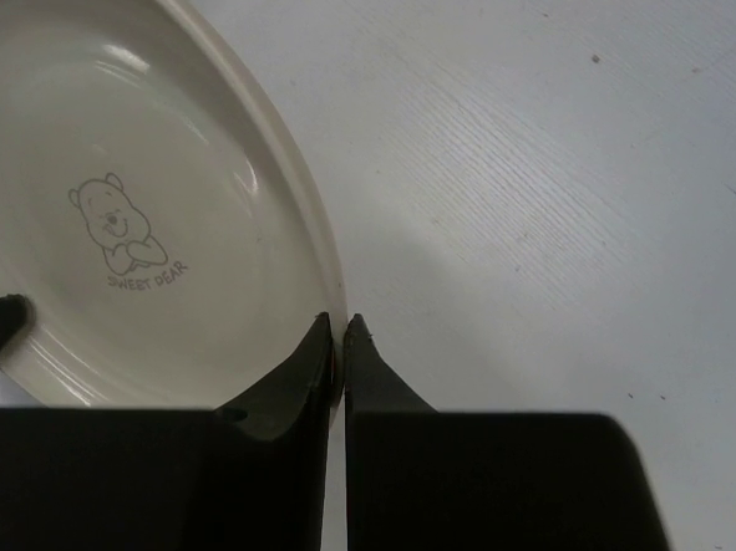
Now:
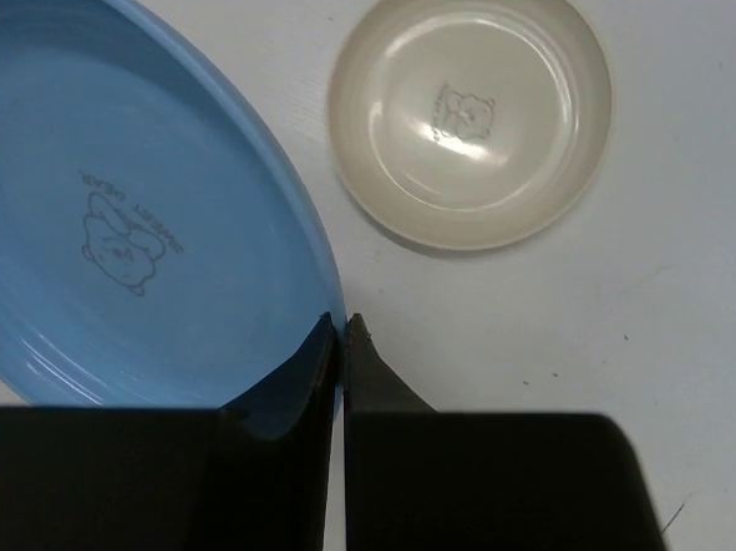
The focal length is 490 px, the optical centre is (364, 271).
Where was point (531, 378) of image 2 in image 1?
[637, 392]
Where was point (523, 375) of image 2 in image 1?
[630, 386]
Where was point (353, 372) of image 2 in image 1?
on the gripper
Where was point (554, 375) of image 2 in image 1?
[661, 396]
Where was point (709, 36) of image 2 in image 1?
out of view
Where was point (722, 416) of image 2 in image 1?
out of view
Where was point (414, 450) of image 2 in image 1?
on the gripper
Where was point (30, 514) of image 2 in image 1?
on the gripper
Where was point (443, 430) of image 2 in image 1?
on the gripper
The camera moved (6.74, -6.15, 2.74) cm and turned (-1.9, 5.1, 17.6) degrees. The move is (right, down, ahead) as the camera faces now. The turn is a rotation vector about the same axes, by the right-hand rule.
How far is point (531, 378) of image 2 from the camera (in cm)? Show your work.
Same point in image 1: (637, 392)
Lens distortion: small
With the camera's turn undone = (637, 392) rotated by (1.9, -5.1, -17.6) degrees = (602, 293)
Shift in y = 293 - 378 = -85 px
Pixels from centre = 293 - 271 = 22 px
Depth = (focal length · move down - pixels from centre · move ahead) / shift = (490 · (-6.15) - 22 · 2.74) / (-85) = (-3013.5 - 60.28) / (-85) = -3073.78 / (-85) = 36.2 cm
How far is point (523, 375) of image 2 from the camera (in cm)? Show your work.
Same point in image 1: (630, 386)
Lens distortion: small
With the camera's turn undone = (630, 386) rotated by (1.9, -5.1, -17.6) degrees = (594, 290)
Shift in y = 290 - 375 = -85 px
Pixels from centre = 290 - 271 = 19 px
Depth = (focal length · move down - pixels from centre · move ahead) / shift = (490 · (-6.15) - 19 · 2.74) / (-85) = (-3013.5 - 52.06) / (-85) = -3065.56 / (-85) = 36.1 cm
